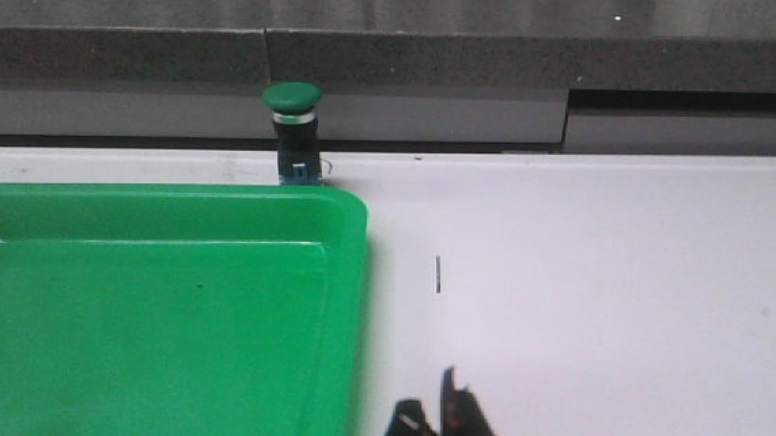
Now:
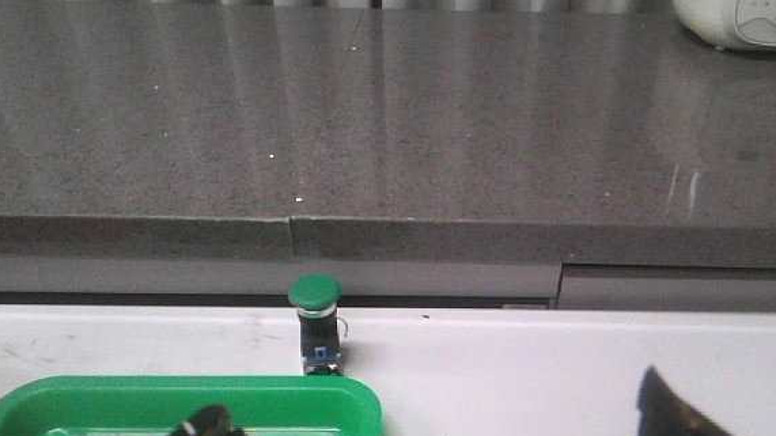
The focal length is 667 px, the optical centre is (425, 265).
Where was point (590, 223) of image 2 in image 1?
[600, 37]
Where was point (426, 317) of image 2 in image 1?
[417, 159]
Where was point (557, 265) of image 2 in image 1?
[563, 97]
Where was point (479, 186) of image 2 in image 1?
[476, 13]
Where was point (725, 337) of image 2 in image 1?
[747, 173]
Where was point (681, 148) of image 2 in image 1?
out of view
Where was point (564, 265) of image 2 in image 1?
[571, 94]
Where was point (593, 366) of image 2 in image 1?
[603, 196]
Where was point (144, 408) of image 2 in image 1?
[97, 216]
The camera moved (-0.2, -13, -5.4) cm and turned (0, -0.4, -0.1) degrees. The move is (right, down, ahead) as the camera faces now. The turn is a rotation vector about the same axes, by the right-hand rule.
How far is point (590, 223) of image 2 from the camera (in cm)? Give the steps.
Same point in image 1: (600, 37)
Lens distortion: small
With the camera's turn undone = (600, 37) rotated by (0, 0.4, 0.1) degrees = (605, 37)
Shift in y = 37 - 223 = -186 px
Pixels from centre = 37 - 265 = -228 px
Depth = (focal length * move down - pixels from centre * move ahead) / shift = (667 * (-13) - (-228) * (-5.4)) / (-186) = (-8671 - 1231.2) / (-186) = -9902.2 / (-186) = 53.2 cm
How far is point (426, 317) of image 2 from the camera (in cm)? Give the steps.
Same point in image 1: (417, 159)
Lens distortion: small
With the camera's turn undone = (417, 159) rotated by (0, 0.4, 0.1) degrees = (422, 159)
Shift in y = 159 - 317 = -158 px
Pixels from centre = 159 - 265 = -106 px
Depth = (focal length * move down - pixels from centre * move ahead) / shift = (667 * (-13) - (-106) * (-5.4)) / (-158) = (-8671 - 572.4) / (-158) = -9243.4 / (-158) = 58.5 cm
